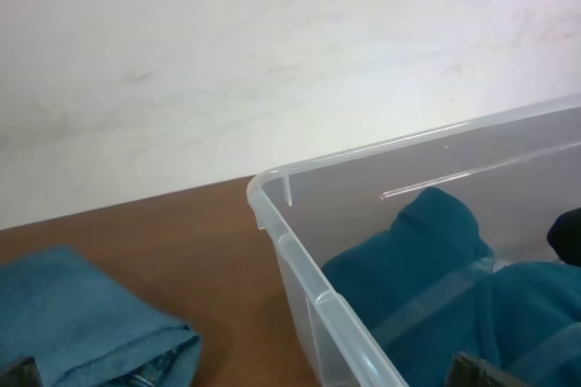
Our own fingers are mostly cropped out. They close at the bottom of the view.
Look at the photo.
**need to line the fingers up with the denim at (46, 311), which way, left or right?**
left

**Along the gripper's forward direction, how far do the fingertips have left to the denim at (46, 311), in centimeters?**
18.9 cm

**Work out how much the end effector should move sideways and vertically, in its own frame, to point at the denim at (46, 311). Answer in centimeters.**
left by 15.7 cm, down by 12.6 cm

